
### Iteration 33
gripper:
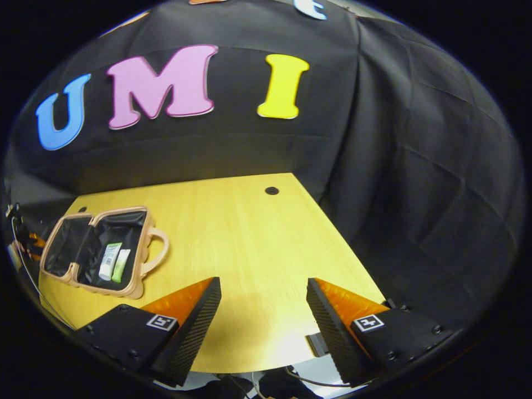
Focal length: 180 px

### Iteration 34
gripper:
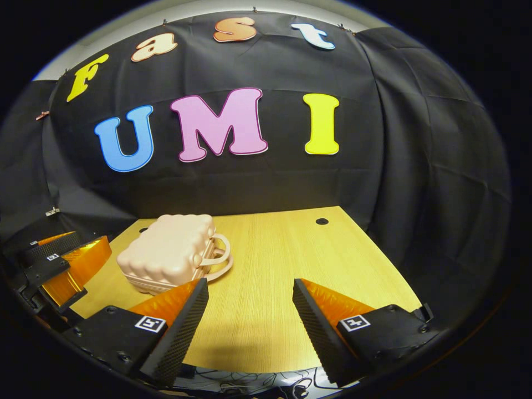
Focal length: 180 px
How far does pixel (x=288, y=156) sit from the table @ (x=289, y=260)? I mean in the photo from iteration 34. approx 0.456 m
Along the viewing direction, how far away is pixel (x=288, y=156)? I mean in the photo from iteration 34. Roughly 0.710 m from the viewpoint.
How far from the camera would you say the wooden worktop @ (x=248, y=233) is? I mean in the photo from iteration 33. Around 0.508 m.
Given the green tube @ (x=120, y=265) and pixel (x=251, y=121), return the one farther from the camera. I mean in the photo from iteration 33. The more distant is pixel (x=251, y=121).
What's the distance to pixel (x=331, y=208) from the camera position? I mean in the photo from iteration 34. About 0.855 m from the camera.
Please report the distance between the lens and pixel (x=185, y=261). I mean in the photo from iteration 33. I'd say 0.395 m.
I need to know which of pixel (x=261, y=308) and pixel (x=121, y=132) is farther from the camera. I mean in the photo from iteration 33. Pixel (x=121, y=132), it's more distant.
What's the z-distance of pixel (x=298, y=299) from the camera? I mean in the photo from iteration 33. 0.334 m.
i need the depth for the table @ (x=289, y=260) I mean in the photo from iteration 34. I'd say 0.523 m.
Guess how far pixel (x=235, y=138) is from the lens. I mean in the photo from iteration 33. It's 0.610 m away.
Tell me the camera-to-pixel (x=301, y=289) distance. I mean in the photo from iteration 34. It's about 0.120 m away.
